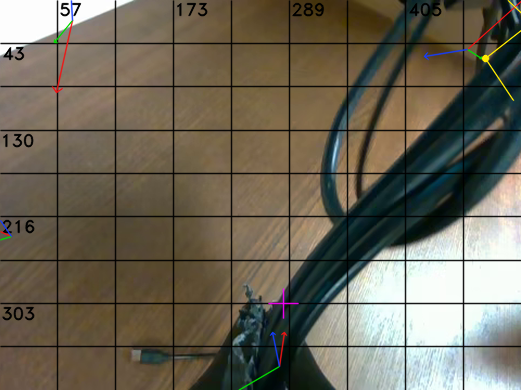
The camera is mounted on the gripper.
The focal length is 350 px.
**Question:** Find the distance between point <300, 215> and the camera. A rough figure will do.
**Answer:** Looks like 39 cm.

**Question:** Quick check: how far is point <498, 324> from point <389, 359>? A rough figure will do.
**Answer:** roughly 14 cm

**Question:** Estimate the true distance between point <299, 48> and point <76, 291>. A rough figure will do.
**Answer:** 50 cm

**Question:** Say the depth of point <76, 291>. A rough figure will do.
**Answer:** The depth is 29 cm.

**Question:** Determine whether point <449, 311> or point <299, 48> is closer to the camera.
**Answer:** Should be point <449, 311>.

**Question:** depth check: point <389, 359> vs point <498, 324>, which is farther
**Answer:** Point <498, 324>.

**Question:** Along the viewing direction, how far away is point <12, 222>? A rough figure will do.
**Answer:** 32 cm, roughly.

